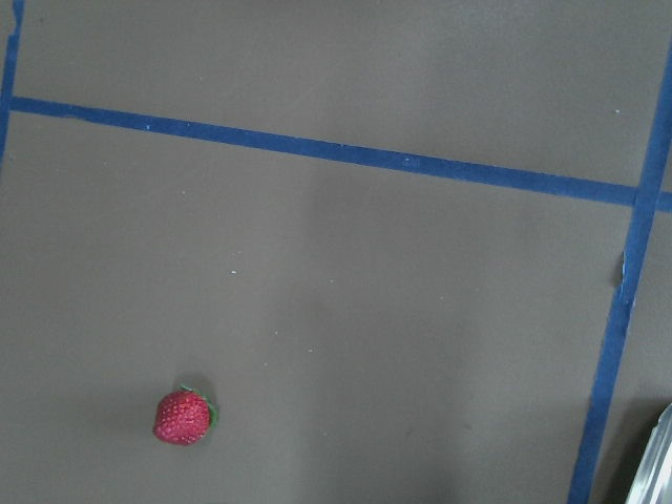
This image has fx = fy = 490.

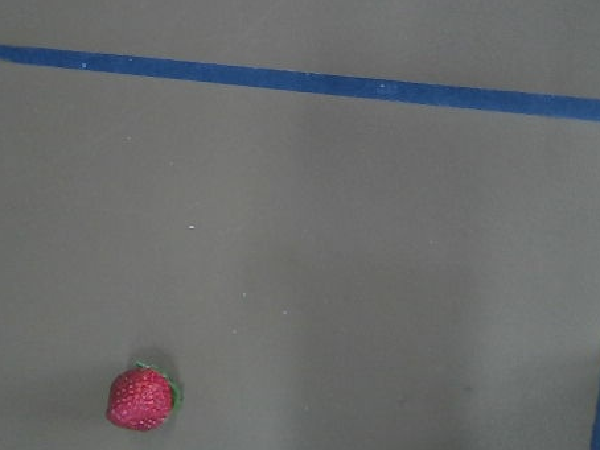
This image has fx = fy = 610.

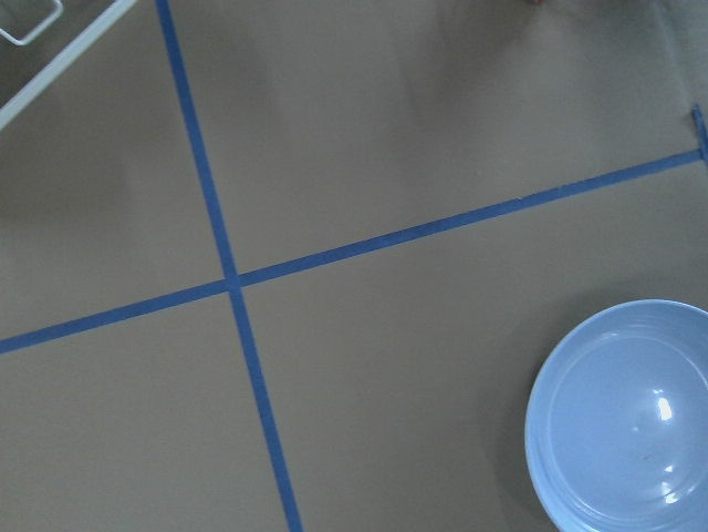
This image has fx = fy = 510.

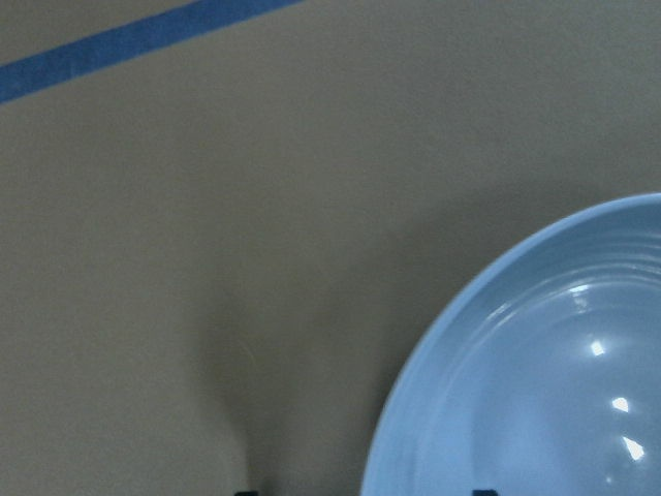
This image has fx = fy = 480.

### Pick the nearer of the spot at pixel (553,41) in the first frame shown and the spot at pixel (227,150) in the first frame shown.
the spot at pixel (553,41) in the first frame shown

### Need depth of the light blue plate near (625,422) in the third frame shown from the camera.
386 mm

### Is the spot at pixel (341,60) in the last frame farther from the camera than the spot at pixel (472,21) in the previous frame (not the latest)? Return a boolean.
false

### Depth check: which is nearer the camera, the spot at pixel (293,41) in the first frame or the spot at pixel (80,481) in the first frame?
the spot at pixel (293,41) in the first frame

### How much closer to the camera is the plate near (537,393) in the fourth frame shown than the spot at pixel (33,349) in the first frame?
174 mm

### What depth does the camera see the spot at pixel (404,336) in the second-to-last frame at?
382 mm

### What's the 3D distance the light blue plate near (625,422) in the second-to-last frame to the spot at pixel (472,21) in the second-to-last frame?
329 mm

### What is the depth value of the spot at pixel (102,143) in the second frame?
335 mm

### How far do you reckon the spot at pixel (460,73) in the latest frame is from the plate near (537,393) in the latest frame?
107 mm

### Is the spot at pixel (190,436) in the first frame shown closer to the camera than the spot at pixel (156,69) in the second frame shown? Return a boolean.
true

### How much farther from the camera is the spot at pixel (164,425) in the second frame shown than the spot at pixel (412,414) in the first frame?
64 mm

